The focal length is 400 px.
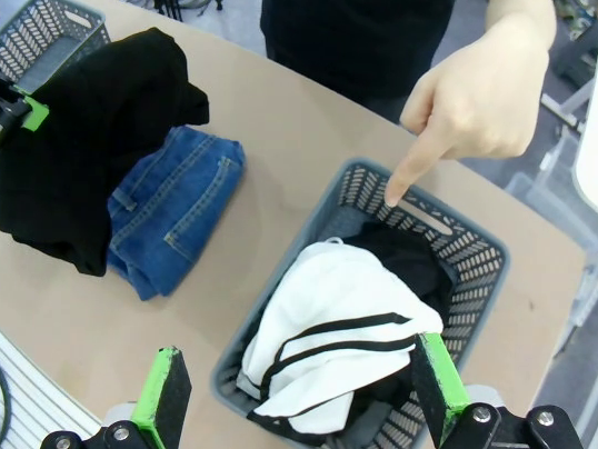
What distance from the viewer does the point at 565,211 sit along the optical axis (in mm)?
1415

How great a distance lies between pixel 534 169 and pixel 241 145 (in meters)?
1.506

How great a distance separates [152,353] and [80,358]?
11.3 cm

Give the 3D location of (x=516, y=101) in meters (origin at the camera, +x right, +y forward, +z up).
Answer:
(0.157, 0.256, 0.092)

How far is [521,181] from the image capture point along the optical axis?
1407mm

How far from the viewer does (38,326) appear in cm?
49.6

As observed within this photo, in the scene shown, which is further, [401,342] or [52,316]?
[52,316]

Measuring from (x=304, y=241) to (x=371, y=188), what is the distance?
121 mm

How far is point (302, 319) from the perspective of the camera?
389 millimetres

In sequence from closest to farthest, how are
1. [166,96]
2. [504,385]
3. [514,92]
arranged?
[514,92] → [166,96] → [504,385]

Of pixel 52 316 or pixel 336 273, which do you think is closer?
pixel 336 273

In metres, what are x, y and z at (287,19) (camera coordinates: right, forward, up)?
(-0.023, 0.640, 0.356)

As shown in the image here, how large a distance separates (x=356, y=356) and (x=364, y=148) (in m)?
0.345

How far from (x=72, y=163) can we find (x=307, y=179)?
0.337 meters

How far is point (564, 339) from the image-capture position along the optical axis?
1.365 m

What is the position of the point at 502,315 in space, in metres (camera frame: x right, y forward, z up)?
(0.296, 0.525, -0.129)

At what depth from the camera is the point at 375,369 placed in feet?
1.072

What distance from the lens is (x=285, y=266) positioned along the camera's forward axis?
415 millimetres

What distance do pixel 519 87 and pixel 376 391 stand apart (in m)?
0.343

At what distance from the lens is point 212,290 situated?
523 mm

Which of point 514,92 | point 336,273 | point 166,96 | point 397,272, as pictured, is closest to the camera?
point 514,92

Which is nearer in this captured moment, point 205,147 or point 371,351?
point 371,351

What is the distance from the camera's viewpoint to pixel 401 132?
59.8 centimetres
